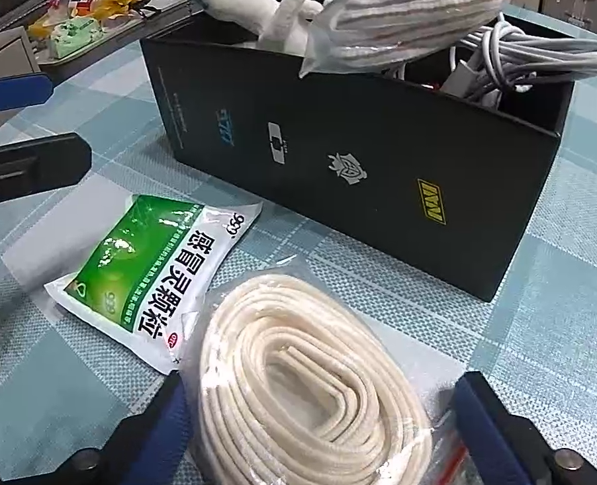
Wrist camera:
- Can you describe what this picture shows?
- A coiled cream-coloured cord in a clear plastic bag and a green and white sachet lie on a checked tablecloth in front of an open black box holding cables and other items.
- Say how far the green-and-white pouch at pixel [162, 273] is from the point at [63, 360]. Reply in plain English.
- That's roughly 5.6 cm.
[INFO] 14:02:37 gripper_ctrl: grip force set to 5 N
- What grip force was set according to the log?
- The grip force was set to 5 N.
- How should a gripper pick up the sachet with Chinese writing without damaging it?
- Grip it gently by a sealed edge so the packet doesn't burst or tear.
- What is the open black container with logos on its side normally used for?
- It is used for holding and storing items.
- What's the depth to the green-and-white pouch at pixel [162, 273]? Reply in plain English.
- Roughly 15.0 cm.
